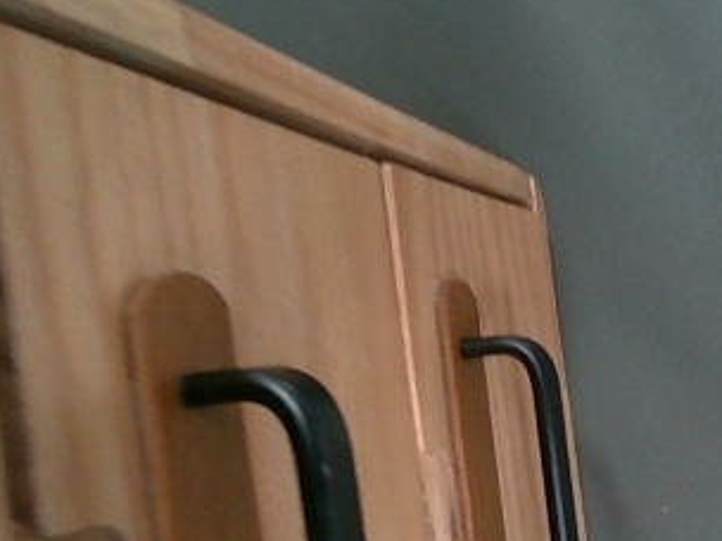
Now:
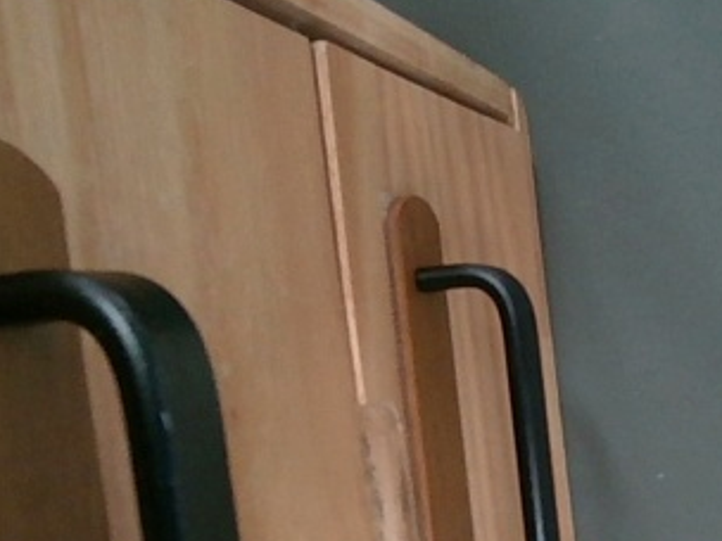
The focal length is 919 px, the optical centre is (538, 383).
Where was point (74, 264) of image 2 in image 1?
[238, 358]
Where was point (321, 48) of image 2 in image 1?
[387, 169]
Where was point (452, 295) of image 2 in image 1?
[488, 360]
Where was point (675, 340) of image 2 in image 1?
[675, 390]
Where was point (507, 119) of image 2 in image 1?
[526, 204]
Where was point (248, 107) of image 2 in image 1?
[338, 225]
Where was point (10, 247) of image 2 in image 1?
[202, 349]
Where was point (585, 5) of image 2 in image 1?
[591, 104]
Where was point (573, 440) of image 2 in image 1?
[587, 478]
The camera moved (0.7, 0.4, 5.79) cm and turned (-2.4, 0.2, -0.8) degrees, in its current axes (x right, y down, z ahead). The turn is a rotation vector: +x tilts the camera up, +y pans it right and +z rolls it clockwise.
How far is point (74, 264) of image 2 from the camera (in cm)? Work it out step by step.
Same point in image 1: (238, 358)
Lens distortion: small
With the camera's turn undone = (238, 358) rotated by (2.4, -0.2, 0.8) degrees = (234, 315)
Shift in x = 234 - 74 = 160 px
Pixels from centre = 234 - 538 = -304 px
Depth = (focal length * move right - pixels from centre * move ahead) / shift = (919 * 0.7 - (-304) * 5.79) / 160 = (643.3 - (-1760.16)) / 160 = 2403.46 / 160 = 15.0 cm
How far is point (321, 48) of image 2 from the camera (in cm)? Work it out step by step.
Same point in image 1: (387, 169)
Lens distortion: small
With the camera's turn undone = (387, 169) rotated by (2.4, -0.2, 0.8) degrees = (385, 126)
Shift in y = 126 - 48 = 78 px
Pixels from centre = 126 - 383 = -257 px
Depth = (focal length * move down - pixels from centre * move ahead) / shift = (919 * 0.4 - (-257) * 5.79) / 78 = (367.6 - (-1488.03)) / 78 = 1855.63 / 78 = 23.8 cm
